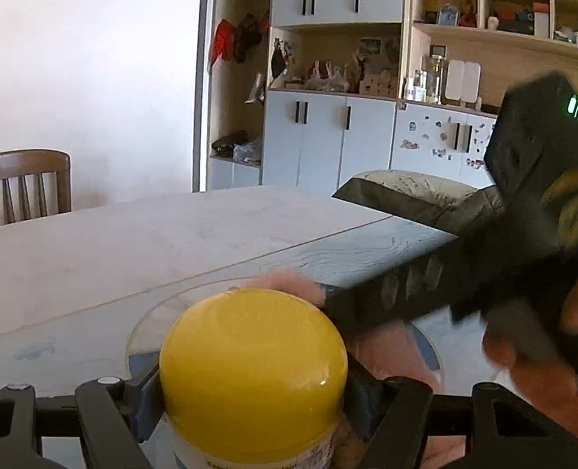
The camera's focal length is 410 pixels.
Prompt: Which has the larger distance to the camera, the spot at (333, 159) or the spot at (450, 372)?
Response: the spot at (333, 159)

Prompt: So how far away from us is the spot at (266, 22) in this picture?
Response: about 2.74 m

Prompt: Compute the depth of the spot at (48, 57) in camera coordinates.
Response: about 0.98 m

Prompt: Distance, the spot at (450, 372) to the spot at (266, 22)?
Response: about 2.98 m

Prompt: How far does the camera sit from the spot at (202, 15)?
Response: about 2.85 m

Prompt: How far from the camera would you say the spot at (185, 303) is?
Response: about 0.35 m

